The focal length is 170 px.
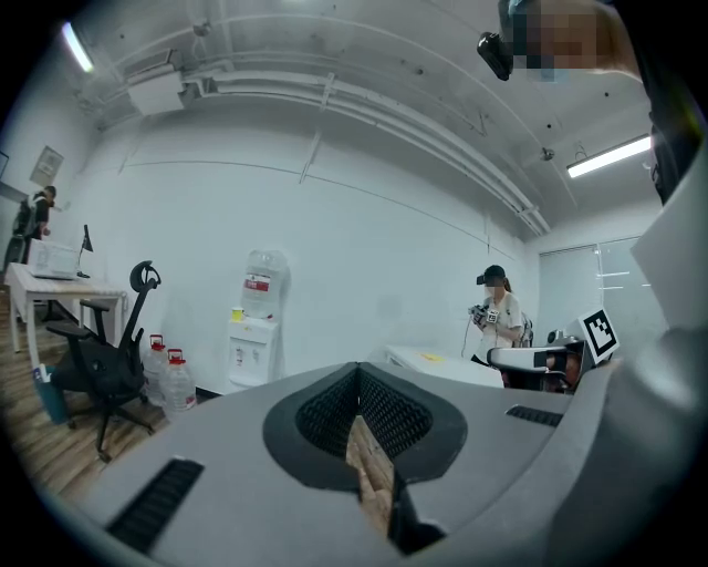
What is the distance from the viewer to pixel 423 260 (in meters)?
1.626

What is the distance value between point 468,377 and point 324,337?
106.1 centimetres

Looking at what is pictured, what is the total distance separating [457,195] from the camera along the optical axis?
187.1cm

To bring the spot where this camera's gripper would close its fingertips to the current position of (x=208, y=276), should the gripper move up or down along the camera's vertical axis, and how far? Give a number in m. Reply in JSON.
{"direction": "up", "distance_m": 0.105}

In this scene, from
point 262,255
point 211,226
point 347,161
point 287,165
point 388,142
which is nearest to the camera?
point 262,255

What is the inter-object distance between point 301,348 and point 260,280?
63.6cm

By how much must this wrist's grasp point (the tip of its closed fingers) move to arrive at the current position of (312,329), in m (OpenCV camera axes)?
(-0.349, 0.326, 1.192)

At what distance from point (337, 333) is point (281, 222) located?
1048 mm

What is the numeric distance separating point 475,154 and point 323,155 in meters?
1.558

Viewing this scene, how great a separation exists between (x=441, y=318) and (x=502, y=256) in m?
1.635

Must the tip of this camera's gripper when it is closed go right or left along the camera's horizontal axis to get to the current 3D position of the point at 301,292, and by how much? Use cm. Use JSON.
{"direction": "left", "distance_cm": 43.3}

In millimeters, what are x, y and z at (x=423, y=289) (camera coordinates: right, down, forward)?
(687, 70, 1606)

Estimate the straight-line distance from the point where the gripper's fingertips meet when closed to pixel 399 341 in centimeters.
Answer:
154.0

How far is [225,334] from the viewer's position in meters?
1.113

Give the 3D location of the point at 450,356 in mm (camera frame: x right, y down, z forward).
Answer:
(803, 615, 1219)

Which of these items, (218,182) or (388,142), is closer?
(218,182)

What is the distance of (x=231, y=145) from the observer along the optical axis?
116.0 cm

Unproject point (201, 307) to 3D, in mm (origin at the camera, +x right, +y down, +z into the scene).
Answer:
(-1240, 201, 1071)

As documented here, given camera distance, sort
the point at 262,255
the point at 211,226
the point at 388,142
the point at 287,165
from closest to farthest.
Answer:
the point at 262,255 → the point at 211,226 → the point at 287,165 → the point at 388,142

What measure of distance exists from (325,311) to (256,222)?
37.42 inches

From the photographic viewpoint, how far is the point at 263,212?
1.247 m

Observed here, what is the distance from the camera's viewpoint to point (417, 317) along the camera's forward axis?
1570mm

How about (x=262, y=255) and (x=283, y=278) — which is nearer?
(x=262, y=255)

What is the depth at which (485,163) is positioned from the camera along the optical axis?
128.4cm

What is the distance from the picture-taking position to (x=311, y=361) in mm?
1280

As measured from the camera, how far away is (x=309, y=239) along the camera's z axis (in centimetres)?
133.8

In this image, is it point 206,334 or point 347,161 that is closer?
point 206,334
